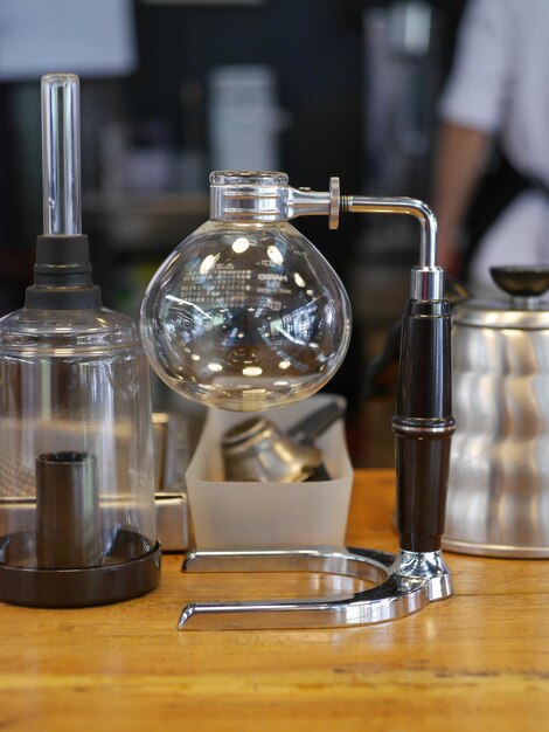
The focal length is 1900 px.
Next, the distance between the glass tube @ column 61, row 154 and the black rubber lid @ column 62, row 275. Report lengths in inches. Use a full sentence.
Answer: In the real scene, the glass tube @ column 61, row 154 and the black rubber lid @ column 62, row 275 are separated by 3 inches, point to point.
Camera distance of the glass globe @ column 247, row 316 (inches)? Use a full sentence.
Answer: The camera is separated from the glass globe @ column 247, row 316 by 40 inches.
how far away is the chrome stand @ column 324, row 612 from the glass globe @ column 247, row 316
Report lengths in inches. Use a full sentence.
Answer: From the glass globe @ column 247, row 316 to the chrome stand @ column 324, row 612 it is 7 inches.
